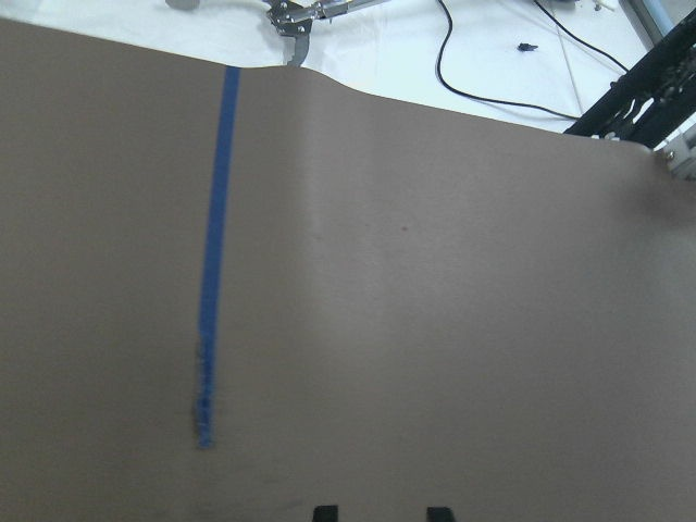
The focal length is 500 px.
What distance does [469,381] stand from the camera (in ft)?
0.998

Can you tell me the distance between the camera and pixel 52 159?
11.68 inches

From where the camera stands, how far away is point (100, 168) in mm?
303

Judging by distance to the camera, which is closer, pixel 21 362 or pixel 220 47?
pixel 21 362

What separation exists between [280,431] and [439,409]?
9.3cm

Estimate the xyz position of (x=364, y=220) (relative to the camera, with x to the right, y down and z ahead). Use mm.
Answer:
(11, -29, 336)

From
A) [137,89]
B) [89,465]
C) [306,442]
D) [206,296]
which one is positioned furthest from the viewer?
[137,89]

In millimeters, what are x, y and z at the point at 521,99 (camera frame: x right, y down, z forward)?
(206, -195, 600)

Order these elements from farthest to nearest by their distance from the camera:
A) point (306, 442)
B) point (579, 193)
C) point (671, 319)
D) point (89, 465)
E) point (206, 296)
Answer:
point (579, 193)
point (671, 319)
point (206, 296)
point (306, 442)
point (89, 465)

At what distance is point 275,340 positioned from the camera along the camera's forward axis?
11.17 inches

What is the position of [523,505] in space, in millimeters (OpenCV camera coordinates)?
(97, 134, 280)

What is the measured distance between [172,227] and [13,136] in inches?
4.26

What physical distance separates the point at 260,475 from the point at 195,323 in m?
0.087

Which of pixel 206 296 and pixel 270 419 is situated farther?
pixel 206 296

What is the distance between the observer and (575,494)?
0.952ft

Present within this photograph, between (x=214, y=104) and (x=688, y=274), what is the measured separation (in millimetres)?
379

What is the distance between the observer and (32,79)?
0.316 m

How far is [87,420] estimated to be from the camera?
9.51 inches

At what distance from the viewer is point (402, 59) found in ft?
1.895

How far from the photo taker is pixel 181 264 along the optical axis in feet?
0.948

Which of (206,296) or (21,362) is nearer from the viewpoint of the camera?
(21,362)

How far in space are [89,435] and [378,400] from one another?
147 mm

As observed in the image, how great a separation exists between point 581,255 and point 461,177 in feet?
0.344
